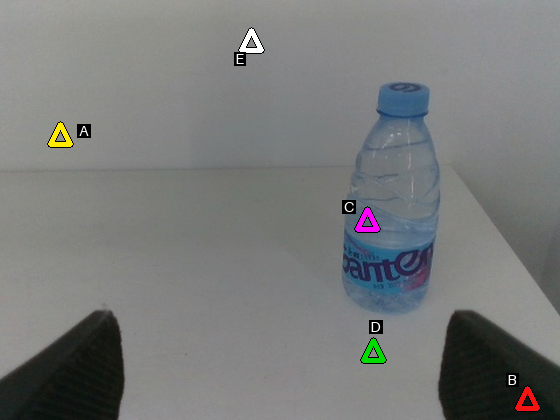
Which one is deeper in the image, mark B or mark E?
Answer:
mark E
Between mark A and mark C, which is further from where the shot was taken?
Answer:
mark A
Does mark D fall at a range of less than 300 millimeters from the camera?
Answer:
No.
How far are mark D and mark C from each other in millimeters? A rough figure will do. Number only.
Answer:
91
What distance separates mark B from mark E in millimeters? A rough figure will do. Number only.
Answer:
533
